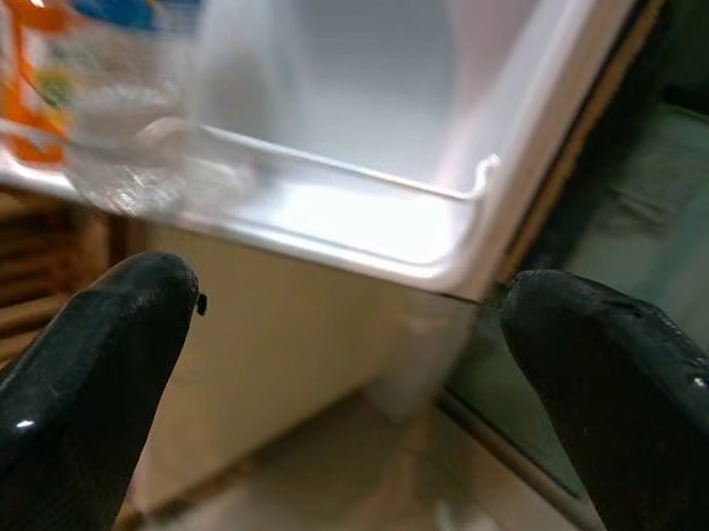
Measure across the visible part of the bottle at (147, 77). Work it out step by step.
Real span ≈ 6.2 cm
Opposite edges: (72, 75), (193, 79)
Span in pixels = √((193 - 72)² + (79 - 75)²) = 121 px
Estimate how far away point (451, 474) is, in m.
0.934
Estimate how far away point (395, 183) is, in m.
0.313
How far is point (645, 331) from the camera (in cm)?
6.8
